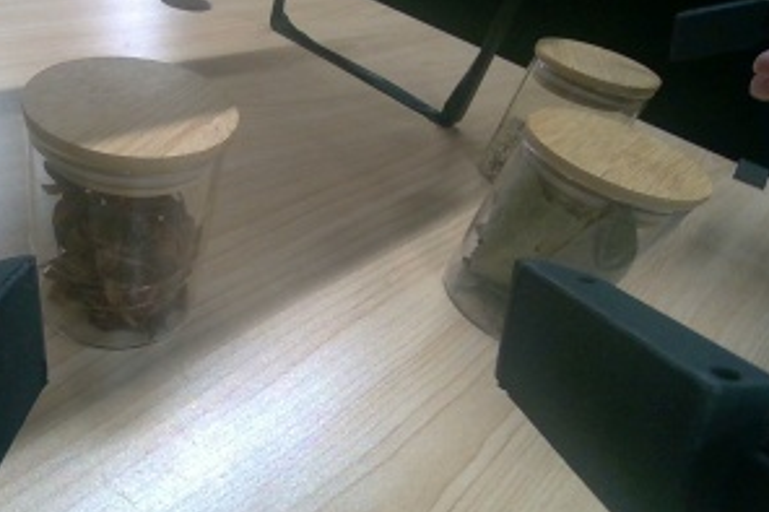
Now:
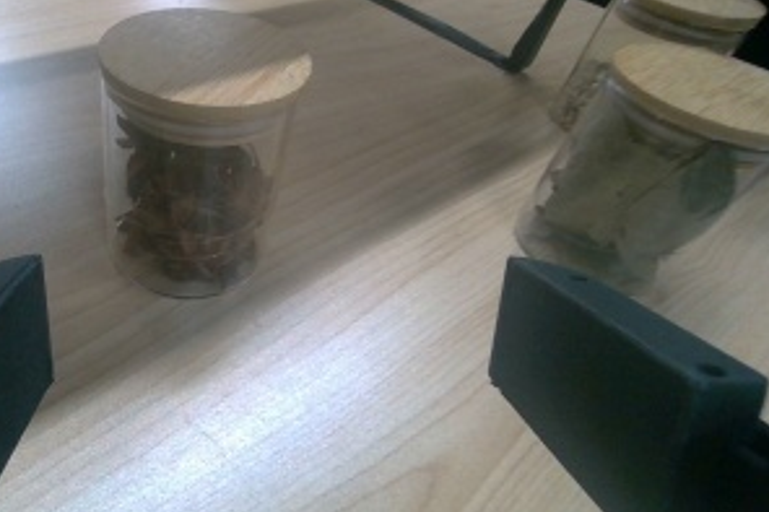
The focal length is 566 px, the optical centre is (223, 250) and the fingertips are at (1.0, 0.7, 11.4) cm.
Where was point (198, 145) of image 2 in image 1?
[123, 195]
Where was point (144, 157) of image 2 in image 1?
[69, 204]
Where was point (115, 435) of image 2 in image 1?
[26, 498]
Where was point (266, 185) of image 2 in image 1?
[194, 235]
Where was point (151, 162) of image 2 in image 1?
[77, 210]
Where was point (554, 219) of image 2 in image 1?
[479, 270]
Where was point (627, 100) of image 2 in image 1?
[540, 160]
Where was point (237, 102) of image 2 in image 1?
[160, 154]
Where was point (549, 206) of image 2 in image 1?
[474, 258]
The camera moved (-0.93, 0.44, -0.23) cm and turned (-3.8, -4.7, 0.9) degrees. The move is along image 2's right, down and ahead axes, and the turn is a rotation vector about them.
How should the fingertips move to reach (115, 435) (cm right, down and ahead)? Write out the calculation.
In image 1: (26, 498)
Lens distortion: small
With the camera's turn undone = (26, 498) rotated by (3.8, 4.7, -0.9) degrees = (84, 452)
Shift in x = 84 - 115 = -31 px
Pixels from centre = 84 - 223 = -139 px
Depth = (focal length * move right - pixels from centre * move ahead) / shift = (566 * (-0.93) - (-139) * (-0.23)) / (-31) = (-526.38 - 31.97) / (-31) = -558.35 / (-31) = 18.0 cm
Right of the camera = (x - centre x) * depth / focal length = (115 - 223) * 18.0 / 566 = -3.4 cm
Down from the camera = (y - centre y) * depth / focal length = (435 - 250) * 18.0 / 566 = 5.9 cm
From the fingertips = (right, down, depth) - fingertips = (-3.4, 5.9, 18.0) - (1.0, 0.7, 11.4) = (-4.4, 5.2, 6.6) cm
Between the fingers? no
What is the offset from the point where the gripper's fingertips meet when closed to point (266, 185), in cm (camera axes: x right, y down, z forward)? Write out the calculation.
In image 1: (194, 235)
Lens distortion: small
With the camera's turn undone = (194, 235) rotated by (3.8, 4.7, -0.9) degrees = (240, 197)
Shift in x = 240 - 266 = -26 px
Pixels from centre = 240 - 223 = 17 px
Depth = (focal length * move right - pixels from centre * move ahead) / shift = (566 * (-0.93) - 17 * (-0.23)) / (-26) = (-526.38 - (-3.91)) / (-26) = -522.47 / (-26) = 20.1 cm
Right of the camera = (x - centre x) * depth / focal length = (266 - 223) * 20.1 / 566 = 1.5 cm
Down from the camera = (y - centre y) * depth / focal length = (185 - 250) * 20.1 / 566 = -2.3 cm
From the fingertips = (right, down, depth) - fingertips = (1.5, -2.3, 20.1) - (1.0, 0.7, 11.4) = (0.5, -3.0, 8.7) cm
Between the fingers? no
